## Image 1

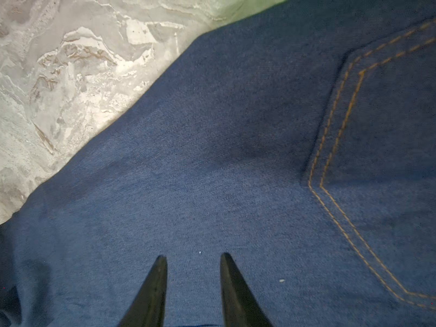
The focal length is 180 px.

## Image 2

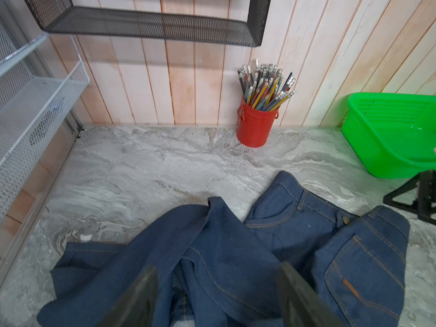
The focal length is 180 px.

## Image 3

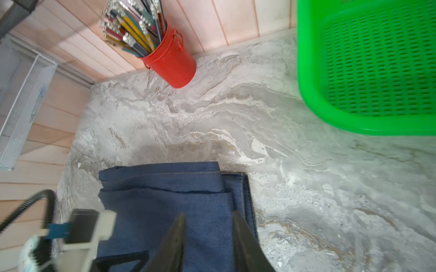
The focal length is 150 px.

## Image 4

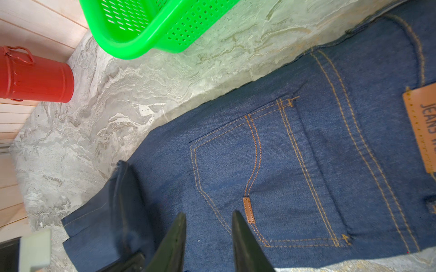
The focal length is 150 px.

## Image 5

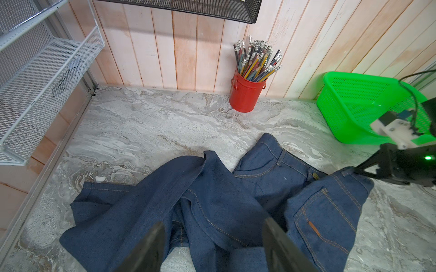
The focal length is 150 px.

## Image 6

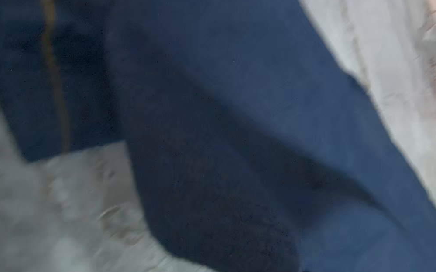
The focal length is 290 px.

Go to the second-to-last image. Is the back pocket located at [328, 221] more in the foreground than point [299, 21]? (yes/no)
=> Yes
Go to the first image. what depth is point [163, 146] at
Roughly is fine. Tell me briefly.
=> The depth is 140 mm.
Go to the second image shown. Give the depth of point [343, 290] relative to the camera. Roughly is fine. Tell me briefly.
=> Close to 308 mm.
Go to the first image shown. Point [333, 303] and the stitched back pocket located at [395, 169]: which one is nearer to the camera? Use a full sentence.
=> The closer one is the stitched back pocket located at [395, 169].
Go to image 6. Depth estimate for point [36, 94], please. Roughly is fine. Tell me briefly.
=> Point [36, 94] sits about 139 mm away.
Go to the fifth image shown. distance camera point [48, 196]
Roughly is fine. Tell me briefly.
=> 319 mm from the camera.
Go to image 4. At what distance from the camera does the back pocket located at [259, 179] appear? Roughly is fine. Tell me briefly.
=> Close to 188 mm.
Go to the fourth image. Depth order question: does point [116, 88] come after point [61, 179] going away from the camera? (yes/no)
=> No
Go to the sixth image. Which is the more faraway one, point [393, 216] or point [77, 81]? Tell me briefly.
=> The more distant is point [393, 216].
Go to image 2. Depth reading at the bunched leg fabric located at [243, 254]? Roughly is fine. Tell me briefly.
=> It's 314 mm away.
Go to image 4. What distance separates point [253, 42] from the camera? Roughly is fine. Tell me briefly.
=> About 194 mm.
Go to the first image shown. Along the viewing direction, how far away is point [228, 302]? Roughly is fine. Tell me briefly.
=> I'd say 77 mm.
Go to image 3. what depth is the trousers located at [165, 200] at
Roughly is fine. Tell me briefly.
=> The trousers located at [165, 200] sit about 278 mm away.
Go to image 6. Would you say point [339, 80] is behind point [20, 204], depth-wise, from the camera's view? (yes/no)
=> Yes
